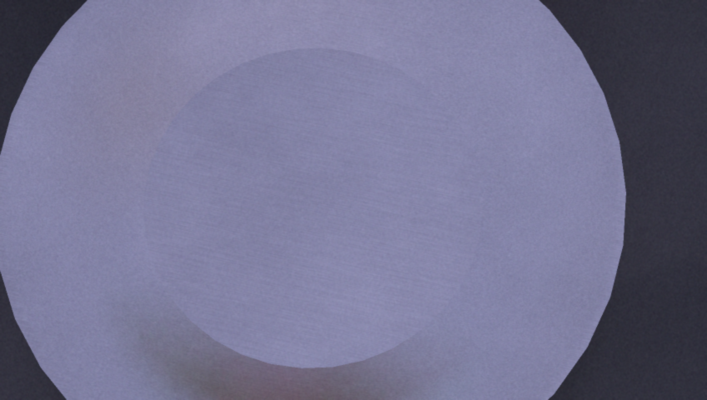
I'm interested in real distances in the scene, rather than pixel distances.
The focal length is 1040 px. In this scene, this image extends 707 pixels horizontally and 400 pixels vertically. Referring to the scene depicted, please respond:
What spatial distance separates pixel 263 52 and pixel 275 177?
4.7 centimetres

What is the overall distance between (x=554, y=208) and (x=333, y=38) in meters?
0.099

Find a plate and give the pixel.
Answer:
(310, 201)

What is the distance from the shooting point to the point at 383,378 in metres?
0.326

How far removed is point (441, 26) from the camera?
362 millimetres

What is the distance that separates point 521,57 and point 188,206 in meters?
0.123

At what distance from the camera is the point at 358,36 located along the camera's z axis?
1.204 feet

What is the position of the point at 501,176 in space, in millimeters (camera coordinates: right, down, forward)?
(50, -8, 349)

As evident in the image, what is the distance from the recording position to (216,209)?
348 millimetres

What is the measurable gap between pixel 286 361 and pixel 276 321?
0.53 inches

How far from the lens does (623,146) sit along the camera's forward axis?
0.360 meters

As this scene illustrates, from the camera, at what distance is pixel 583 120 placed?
340 mm

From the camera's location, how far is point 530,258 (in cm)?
33.5

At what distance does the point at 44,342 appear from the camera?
1.028 ft

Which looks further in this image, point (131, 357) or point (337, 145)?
point (337, 145)

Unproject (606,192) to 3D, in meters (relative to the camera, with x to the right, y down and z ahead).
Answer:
(0.080, -0.002, 0.330)

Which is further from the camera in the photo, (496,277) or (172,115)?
(172,115)
